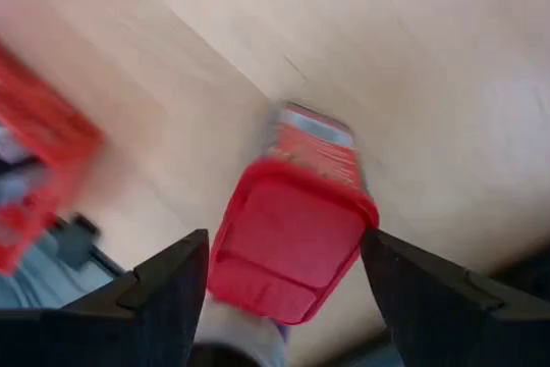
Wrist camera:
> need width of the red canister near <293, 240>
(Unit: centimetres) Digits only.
4.5
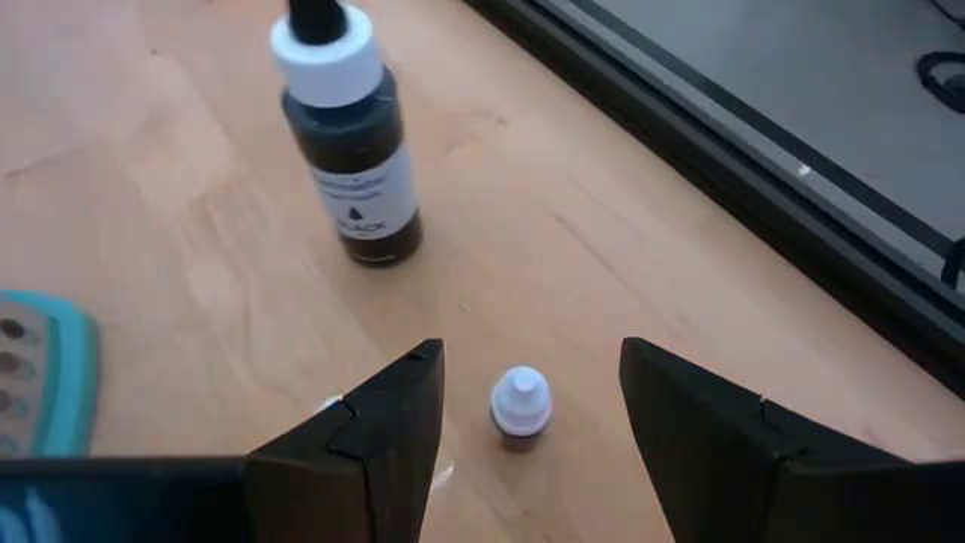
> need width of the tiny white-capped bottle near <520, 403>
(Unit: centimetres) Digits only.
2.1
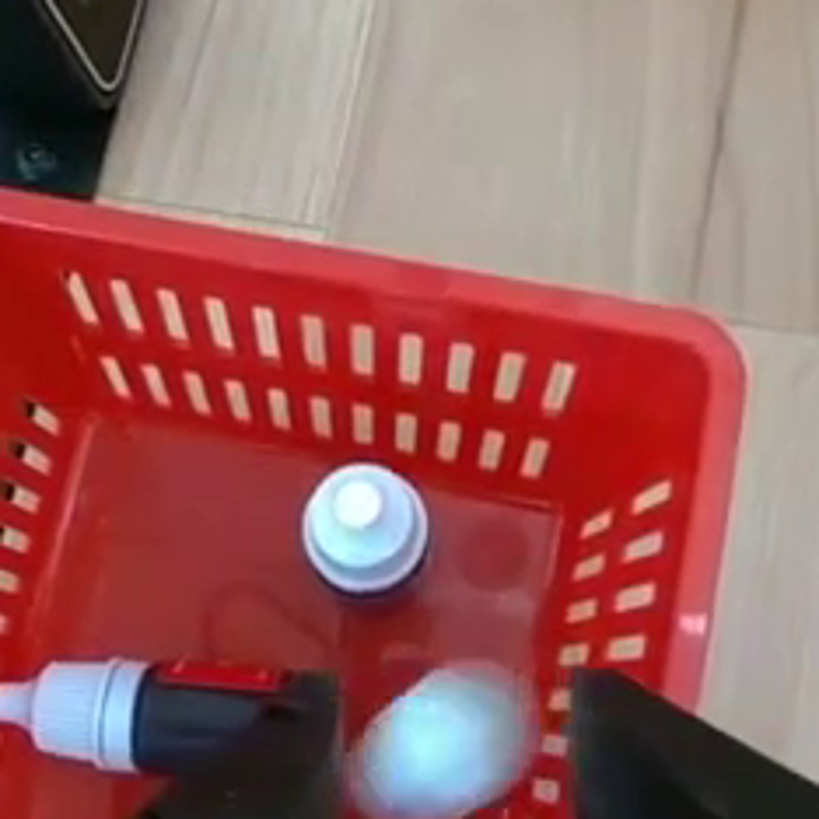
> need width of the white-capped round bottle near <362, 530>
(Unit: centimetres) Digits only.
1.7
